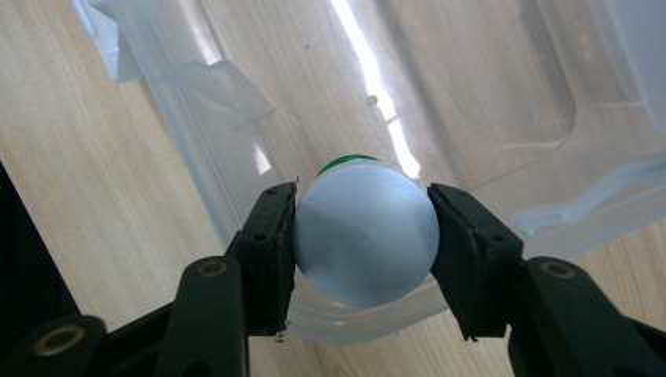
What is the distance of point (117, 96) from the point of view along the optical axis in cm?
20.3

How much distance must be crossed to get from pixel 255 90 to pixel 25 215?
229 millimetres

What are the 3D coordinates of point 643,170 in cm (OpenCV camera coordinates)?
(18.4, -1.0, 20.1)

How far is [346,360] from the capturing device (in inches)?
8.36

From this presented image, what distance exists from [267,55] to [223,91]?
0.033 metres

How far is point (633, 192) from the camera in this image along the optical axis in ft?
0.663

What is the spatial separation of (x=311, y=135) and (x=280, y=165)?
26mm

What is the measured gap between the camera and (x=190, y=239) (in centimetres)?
20.9

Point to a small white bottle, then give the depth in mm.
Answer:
(365,239), 85 mm

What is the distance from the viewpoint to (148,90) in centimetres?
20.2

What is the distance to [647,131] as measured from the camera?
20.0 centimetres

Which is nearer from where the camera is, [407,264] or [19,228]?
[407,264]

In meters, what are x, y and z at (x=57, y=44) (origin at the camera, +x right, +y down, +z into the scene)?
(-0.163, -0.085, 0.201)

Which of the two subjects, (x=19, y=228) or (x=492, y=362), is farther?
(x=19, y=228)

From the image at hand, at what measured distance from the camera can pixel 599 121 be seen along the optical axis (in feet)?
0.654

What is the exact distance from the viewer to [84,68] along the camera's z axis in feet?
0.662

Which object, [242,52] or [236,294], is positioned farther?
[242,52]

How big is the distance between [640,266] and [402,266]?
0.686ft
